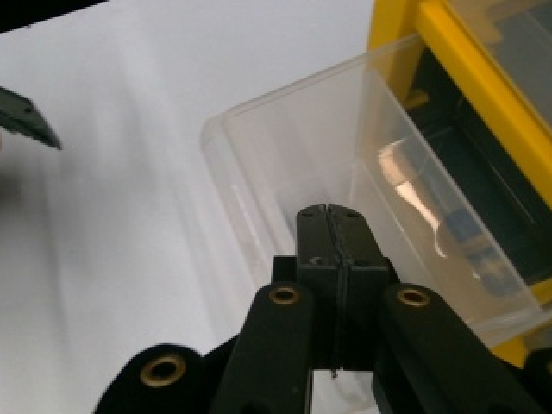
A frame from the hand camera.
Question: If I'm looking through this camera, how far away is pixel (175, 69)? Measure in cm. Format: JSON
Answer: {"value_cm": 29.9}

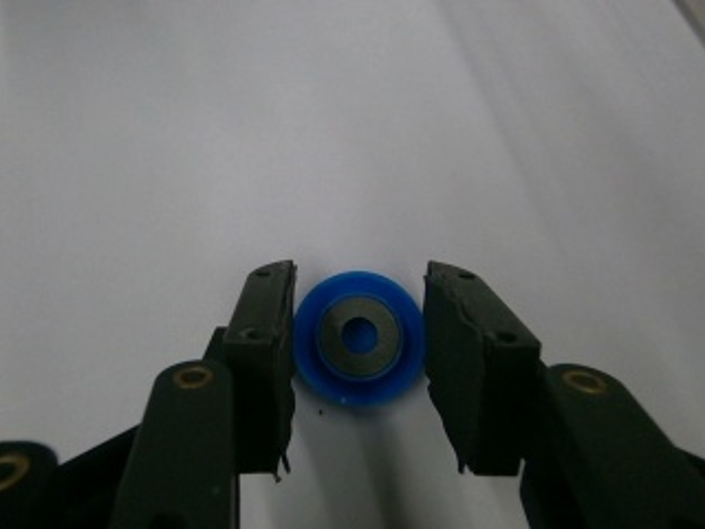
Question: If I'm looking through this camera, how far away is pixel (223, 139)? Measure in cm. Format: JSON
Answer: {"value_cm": 12.2}

